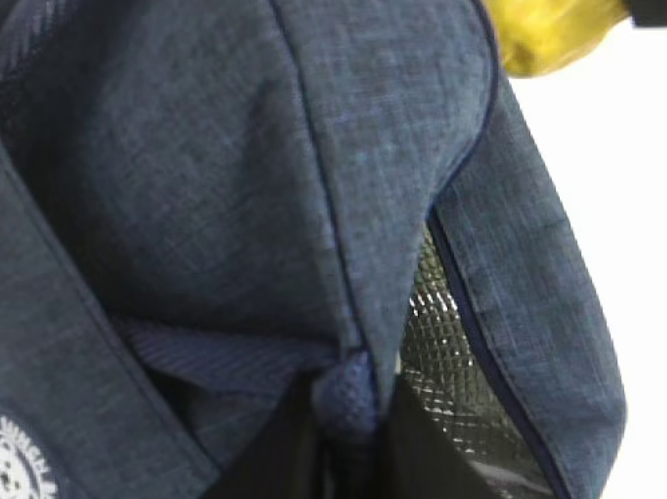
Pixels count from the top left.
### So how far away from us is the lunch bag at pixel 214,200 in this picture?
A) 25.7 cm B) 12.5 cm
B

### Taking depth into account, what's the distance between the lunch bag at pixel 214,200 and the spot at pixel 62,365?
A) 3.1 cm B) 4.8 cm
B

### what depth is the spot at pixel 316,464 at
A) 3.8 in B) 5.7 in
A

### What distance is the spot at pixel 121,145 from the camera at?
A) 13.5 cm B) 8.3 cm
A

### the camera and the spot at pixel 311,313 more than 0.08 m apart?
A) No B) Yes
B

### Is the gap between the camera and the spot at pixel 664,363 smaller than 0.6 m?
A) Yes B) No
A

